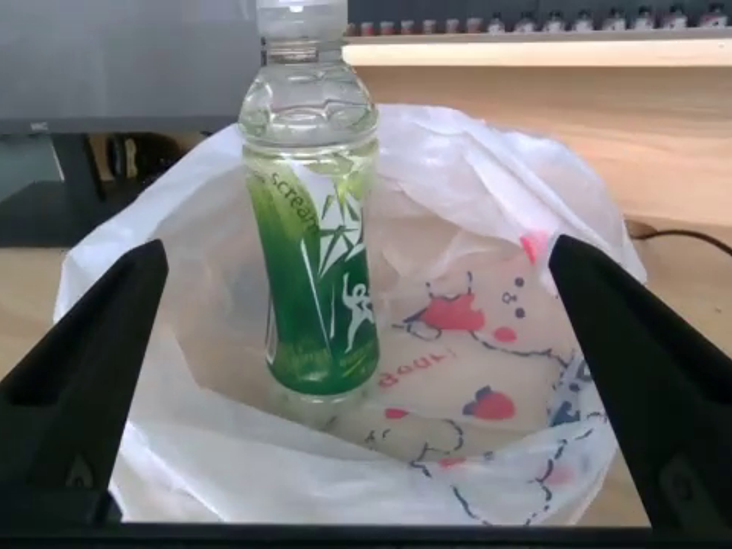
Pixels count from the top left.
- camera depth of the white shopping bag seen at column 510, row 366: 31.6 centimeters
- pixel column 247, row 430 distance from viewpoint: 22.2 centimeters
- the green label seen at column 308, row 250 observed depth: 21.4 centimeters
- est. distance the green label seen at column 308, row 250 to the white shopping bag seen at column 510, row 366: 16.6 centimeters
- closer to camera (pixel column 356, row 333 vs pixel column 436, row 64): Pixel column 356, row 333
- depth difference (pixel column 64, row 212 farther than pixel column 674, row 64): 9.7 centimeters
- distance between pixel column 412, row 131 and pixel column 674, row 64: 25.3 centimeters
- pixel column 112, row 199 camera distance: 54.1 centimeters
